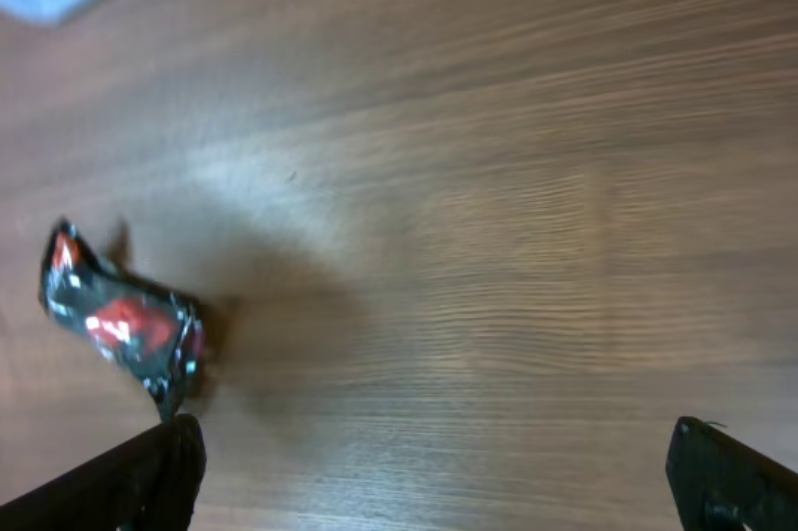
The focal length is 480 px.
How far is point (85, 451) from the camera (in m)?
0.352
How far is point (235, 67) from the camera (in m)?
0.285
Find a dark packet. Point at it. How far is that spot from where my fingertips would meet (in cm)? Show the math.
Where the fingertips would meet: at (435, 439), depth ≈ 9.5 cm
Dark packet: at (137, 320), depth ≈ 30.3 cm
Ahead = object depth - fingertip depth = 30.3 - 9.5 = 20.8 cm
Right of the fingertips ≈ -18.8 cm
Down from the fingertips ≈ 0.2 cm
Distance = √(ahead² + right² + down²) = √(20.8² + (-18.8)² + 0.2²) = 28.0 cm
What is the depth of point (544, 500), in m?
0.253
